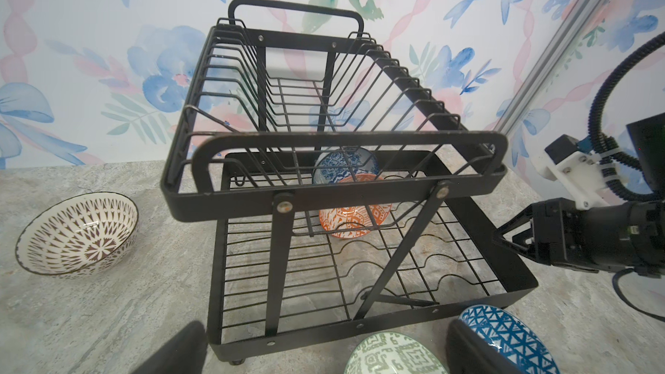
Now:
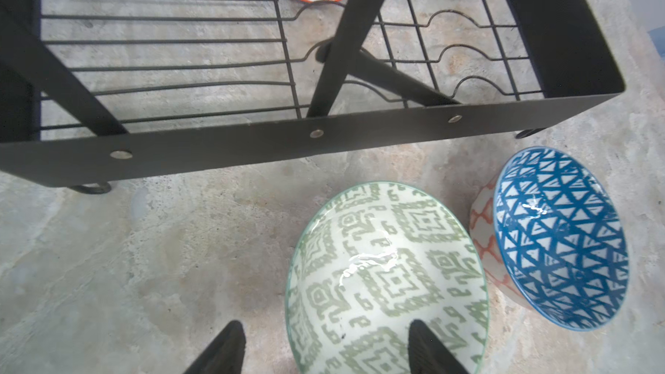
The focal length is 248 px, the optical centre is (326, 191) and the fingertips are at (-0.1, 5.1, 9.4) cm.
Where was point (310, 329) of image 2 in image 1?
out of view
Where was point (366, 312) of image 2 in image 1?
out of view
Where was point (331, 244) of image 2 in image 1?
out of view
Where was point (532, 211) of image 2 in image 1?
[500, 349]
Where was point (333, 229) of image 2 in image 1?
[362, 365]
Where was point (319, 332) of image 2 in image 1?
out of view
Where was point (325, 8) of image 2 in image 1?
[355, 243]
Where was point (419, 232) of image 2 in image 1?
[415, 367]
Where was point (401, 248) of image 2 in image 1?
out of view
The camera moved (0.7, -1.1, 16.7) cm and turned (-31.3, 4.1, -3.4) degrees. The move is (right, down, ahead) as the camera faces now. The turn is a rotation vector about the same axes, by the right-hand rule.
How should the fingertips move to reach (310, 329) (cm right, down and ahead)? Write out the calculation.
In image 1: out of view, so can't triangulate
Estimated depth ≈ 14.6 cm
Right of the camera ≈ -0.9 cm
Down from the camera ≈ 7.6 cm
From the fingertips = (right, down, depth) − fingertips = (-0.9, 7.6, 14.6) − (-0.1, 5.1, 9.4) = (-0.8, 2.5, 5.2) cm
Between the fingers? no
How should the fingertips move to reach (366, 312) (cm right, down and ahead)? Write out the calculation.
In image 1: out of view, so can't triangulate
Estimated depth ≈ 17.6 cm
Right of the camera ≈ 2.8 cm
Down from the camera ≈ 8.0 cm
From the fingertips = (right, down, depth) − fingertips = (2.8, 8.0, 17.6) − (-0.1, 5.1, 9.4) = (2.9, 2.9, 8.2) cm
Between the fingers? no
